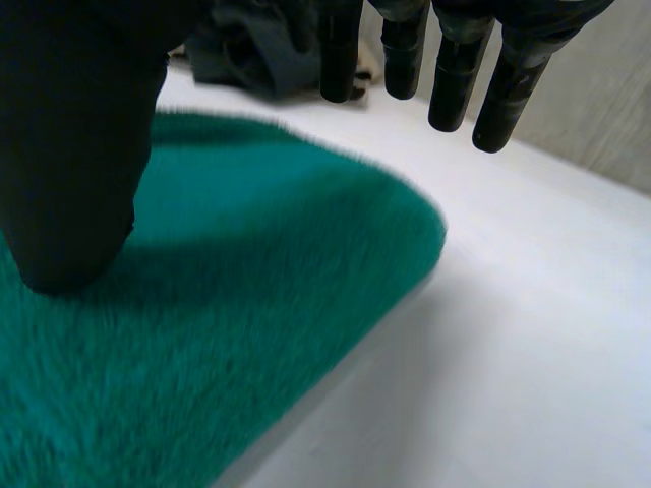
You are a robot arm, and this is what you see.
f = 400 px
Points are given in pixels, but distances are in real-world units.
Now find how far pixel (579, 35) is from pixel (452, 167).

Around 310mm.

In three-dimensional space, how far apart are pixel (594, 82) and pixel (341, 418)?

Around 596mm.

I want to know how far pixel (341, 418) is from the camera.

Around 147mm.

Pixel (543, 177) — depth?

Around 469mm.

In the actual world, pixel (543, 177) is how far from pixel (444, 323)?

Around 351mm.

What's the range from the camera to pixel (594, 82)?

Around 533mm.

Estimate the distance from the camera to pixel (579, 35).

Around 532mm.

